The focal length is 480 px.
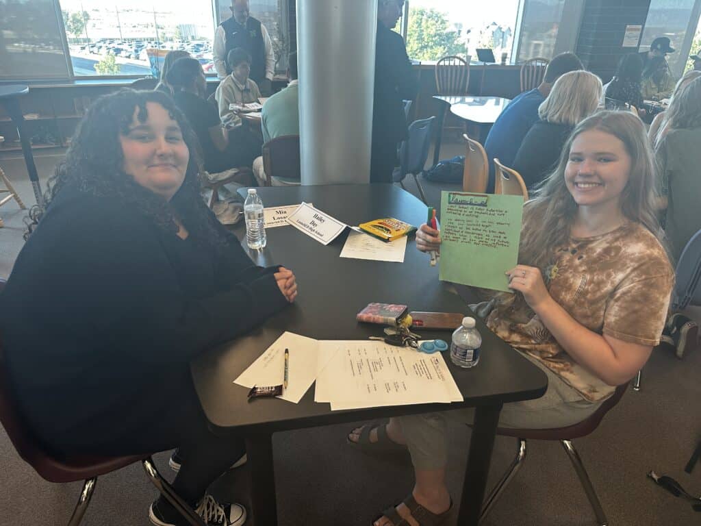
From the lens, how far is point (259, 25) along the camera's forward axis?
5586mm

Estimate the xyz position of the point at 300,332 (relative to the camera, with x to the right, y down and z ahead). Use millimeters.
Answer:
(-120, 166, 1137)

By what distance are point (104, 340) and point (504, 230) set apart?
3.11ft

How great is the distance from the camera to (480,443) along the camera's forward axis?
3.60 ft

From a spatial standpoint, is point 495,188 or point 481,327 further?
point 495,188

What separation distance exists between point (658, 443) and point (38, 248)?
7.09 ft

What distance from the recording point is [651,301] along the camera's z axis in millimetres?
1086

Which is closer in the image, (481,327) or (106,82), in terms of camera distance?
(481,327)

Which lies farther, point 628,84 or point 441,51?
point 441,51

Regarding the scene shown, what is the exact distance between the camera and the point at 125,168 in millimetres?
1177

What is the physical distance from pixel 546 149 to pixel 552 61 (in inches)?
30.5

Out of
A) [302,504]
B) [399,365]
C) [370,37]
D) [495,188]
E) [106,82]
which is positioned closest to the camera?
[399,365]

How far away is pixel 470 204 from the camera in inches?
47.0

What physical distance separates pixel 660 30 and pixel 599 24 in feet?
6.37

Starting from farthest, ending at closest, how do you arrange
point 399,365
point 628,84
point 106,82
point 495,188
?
point 106,82, point 628,84, point 495,188, point 399,365

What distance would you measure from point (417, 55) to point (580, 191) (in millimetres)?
6148

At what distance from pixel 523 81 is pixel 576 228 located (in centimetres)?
551

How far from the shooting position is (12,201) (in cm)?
410

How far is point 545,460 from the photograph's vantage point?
176 centimetres

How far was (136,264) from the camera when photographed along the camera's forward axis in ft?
3.30

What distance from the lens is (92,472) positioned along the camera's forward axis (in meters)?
1.11

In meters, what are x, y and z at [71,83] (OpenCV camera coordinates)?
(-3.31, -2.13, 5.66)

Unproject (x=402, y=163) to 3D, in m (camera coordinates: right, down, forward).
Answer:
(0.40, -0.76, 3.66)
